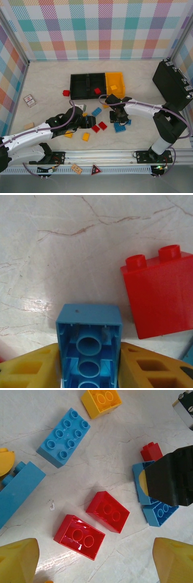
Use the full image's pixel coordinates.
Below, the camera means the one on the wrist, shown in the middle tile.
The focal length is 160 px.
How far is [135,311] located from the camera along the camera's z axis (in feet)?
0.263

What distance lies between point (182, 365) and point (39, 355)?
0.202 feet

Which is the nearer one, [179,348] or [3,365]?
[3,365]

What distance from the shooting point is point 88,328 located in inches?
3.23

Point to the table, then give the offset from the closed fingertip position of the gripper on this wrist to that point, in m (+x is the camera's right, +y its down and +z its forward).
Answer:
[40,243], offset (-0.026, -0.062, -0.009)

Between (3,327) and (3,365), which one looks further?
(3,327)

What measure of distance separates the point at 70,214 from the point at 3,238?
4.0 cm

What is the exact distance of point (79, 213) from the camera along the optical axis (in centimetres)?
7.8

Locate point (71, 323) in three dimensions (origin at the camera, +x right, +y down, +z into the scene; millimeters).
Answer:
(-12, 15, 74)

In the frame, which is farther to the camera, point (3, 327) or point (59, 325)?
point (3, 327)

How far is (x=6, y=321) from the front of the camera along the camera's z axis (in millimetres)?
103

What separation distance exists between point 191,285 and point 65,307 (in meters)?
0.063

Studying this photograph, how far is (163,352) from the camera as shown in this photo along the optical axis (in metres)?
0.108

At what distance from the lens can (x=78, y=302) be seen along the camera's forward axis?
9.6 centimetres

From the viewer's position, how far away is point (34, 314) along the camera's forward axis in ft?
0.328

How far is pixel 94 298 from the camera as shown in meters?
0.095

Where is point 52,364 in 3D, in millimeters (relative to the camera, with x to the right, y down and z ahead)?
(-19, 32, 68)

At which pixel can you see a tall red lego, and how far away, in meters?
(163, 296), 0.077 meters

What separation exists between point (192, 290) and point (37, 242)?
0.266 feet
